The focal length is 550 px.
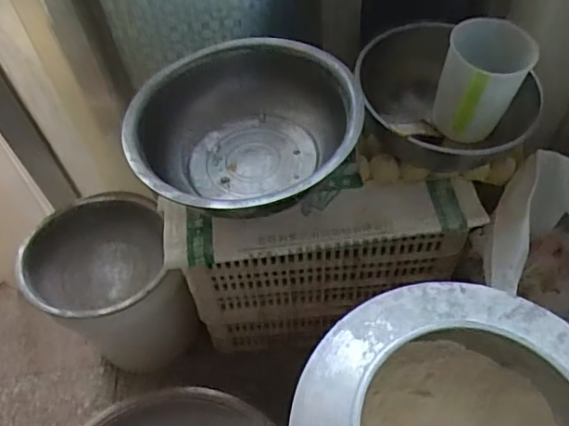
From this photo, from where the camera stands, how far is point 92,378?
1327 millimetres

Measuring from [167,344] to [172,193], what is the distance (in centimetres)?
69.8

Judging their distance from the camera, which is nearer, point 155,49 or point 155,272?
point 155,49

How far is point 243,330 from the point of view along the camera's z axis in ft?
3.778

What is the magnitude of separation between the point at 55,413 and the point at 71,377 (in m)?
0.088

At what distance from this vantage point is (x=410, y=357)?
2.487 feet

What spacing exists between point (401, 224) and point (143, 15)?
1.844 feet

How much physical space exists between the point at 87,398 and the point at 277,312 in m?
0.565

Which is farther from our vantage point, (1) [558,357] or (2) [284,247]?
(2) [284,247]

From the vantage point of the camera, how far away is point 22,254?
1.081 meters

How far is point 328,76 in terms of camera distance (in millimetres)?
814

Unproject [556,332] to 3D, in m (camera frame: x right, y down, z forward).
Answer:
(0.295, 0.130, 0.591)

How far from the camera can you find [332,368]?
0.578 m

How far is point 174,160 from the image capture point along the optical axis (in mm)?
852

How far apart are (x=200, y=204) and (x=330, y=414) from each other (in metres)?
0.300

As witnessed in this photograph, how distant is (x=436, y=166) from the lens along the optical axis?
2.856 feet

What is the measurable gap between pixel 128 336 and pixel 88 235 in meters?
0.264

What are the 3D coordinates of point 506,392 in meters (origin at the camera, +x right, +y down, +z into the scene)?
(0.292, 0.236, 0.717)

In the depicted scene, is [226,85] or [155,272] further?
[155,272]

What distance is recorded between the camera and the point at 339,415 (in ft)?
1.780

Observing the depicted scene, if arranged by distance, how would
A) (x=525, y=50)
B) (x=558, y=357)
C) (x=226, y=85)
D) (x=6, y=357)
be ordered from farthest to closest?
(x=6, y=357) > (x=226, y=85) > (x=525, y=50) > (x=558, y=357)

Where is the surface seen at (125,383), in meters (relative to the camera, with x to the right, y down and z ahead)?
(-0.386, 0.415, 1.324)

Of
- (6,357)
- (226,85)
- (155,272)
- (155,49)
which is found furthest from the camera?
(6,357)
